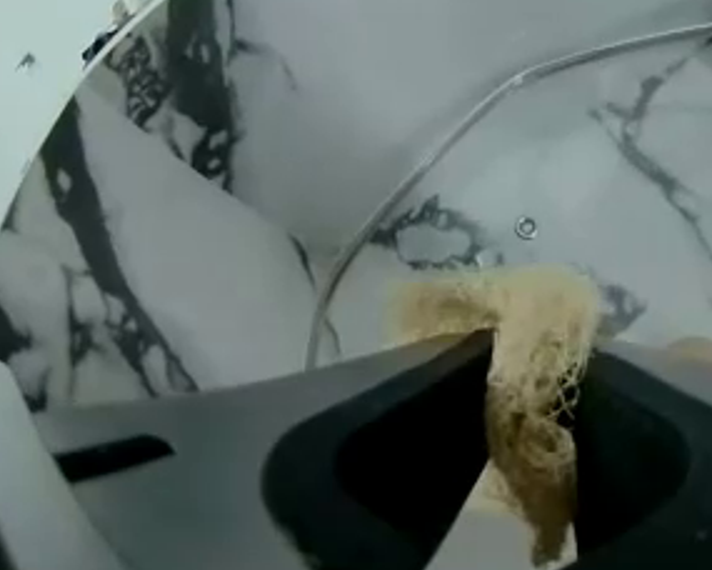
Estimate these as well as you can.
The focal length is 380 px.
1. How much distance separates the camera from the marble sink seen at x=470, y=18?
12 cm.
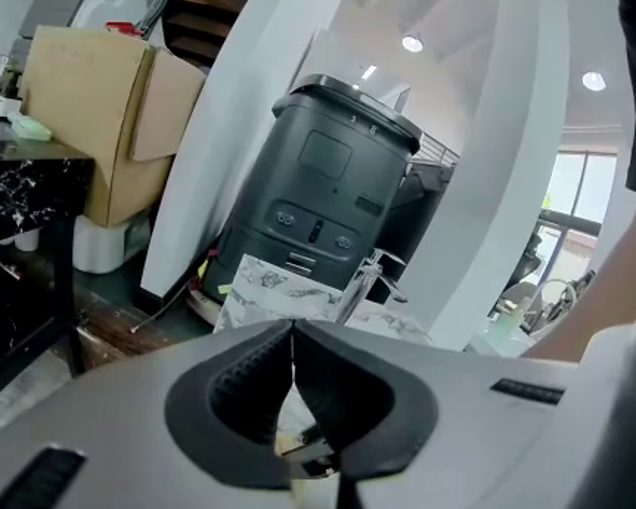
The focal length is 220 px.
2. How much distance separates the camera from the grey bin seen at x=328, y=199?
73 cm.
